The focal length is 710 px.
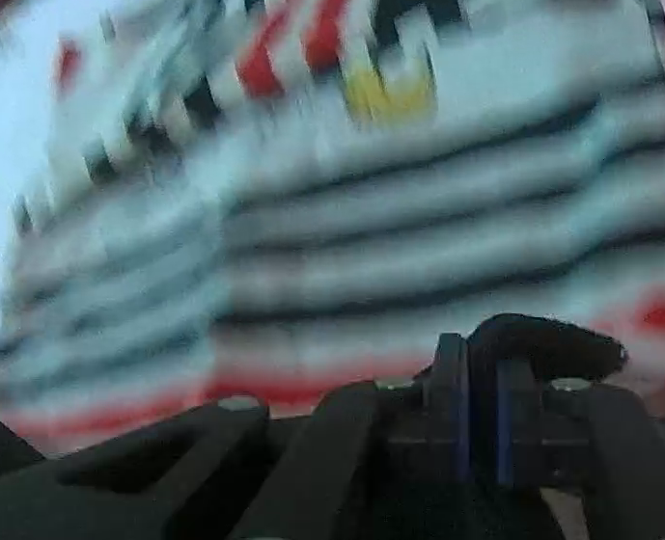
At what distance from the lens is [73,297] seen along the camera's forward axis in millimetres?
409

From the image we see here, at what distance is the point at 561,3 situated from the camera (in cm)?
29.3

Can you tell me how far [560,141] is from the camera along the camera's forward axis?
0.869ft

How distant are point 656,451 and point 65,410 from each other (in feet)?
1.120

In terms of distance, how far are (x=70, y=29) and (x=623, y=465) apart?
71.0 cm

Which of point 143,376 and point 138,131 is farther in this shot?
point 138,131

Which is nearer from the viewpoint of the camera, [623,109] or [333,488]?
[333,488]

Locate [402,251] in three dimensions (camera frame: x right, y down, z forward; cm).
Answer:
(2.8, -0.7, 28.5)

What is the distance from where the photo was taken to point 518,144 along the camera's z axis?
27.6 cm

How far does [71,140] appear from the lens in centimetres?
51.0

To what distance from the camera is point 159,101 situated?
46.0 centimetres

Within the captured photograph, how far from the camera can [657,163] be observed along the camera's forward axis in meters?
0.236

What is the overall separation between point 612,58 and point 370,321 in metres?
0.145

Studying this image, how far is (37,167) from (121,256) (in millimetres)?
181

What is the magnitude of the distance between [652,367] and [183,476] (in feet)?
0.560

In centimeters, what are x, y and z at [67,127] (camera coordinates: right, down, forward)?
(-21.0, -10.3, 52.7)

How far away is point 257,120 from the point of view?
386mm

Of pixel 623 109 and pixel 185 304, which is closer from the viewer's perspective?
pixel 623 109

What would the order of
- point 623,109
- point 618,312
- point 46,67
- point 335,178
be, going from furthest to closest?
point 46,67 > point 335,178 > point 623,109 > point 618,312

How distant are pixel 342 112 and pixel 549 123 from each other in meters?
0.111

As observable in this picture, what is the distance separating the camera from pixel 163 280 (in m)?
0.361

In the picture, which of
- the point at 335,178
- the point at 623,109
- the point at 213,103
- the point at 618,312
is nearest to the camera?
the point at 618,312

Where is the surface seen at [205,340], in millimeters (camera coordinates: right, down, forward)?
(-56, 31, 311)
